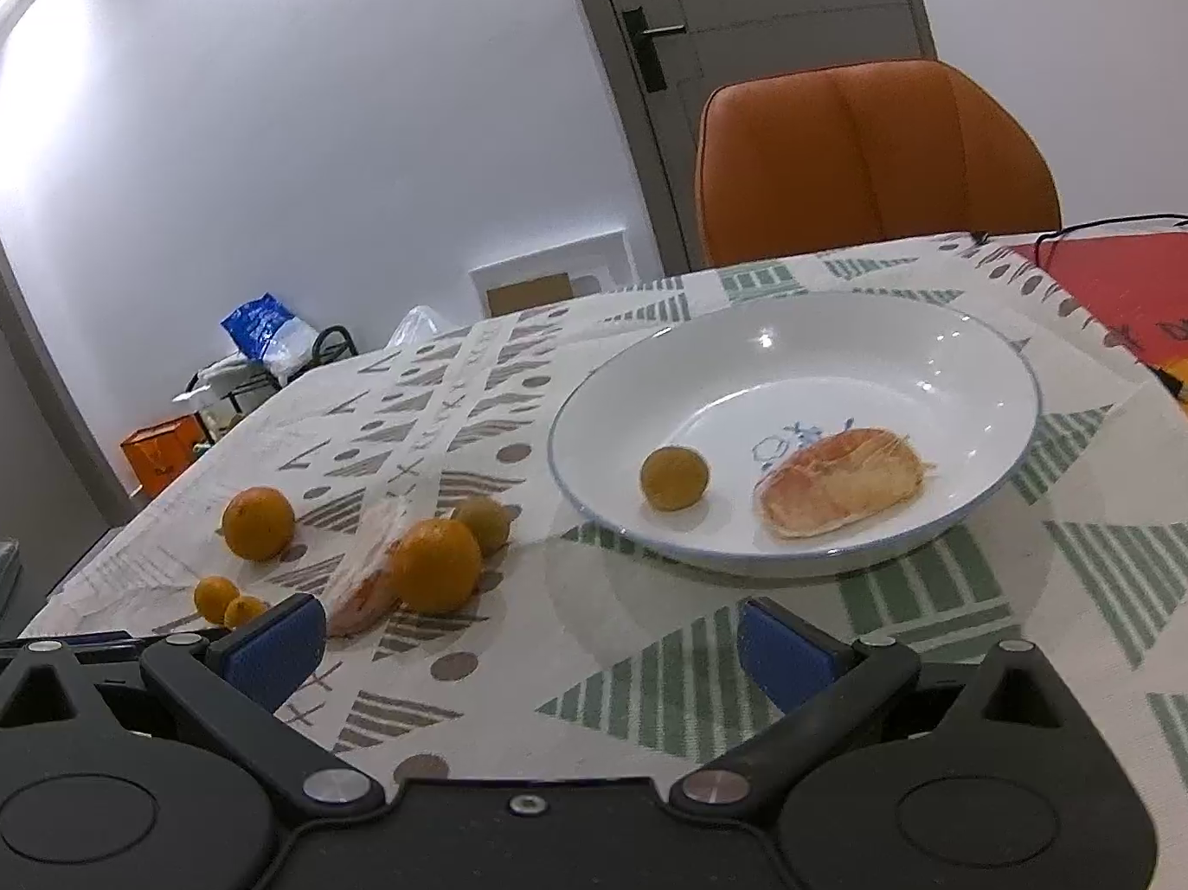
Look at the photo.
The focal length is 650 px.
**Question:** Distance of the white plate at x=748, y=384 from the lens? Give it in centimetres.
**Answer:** roughly 32.3 centimetres

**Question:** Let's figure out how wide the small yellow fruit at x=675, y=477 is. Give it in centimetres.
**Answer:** roughly 2.8 centimetres

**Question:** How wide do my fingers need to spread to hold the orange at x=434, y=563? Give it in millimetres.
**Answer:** roughly 37 millimetres

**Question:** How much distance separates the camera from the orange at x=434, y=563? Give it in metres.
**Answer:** roughly 0.249 metres

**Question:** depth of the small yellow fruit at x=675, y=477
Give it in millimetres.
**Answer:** roughly 255 millimetres

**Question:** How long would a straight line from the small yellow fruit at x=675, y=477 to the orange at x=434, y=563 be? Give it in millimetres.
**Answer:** roughly 101 millimetres

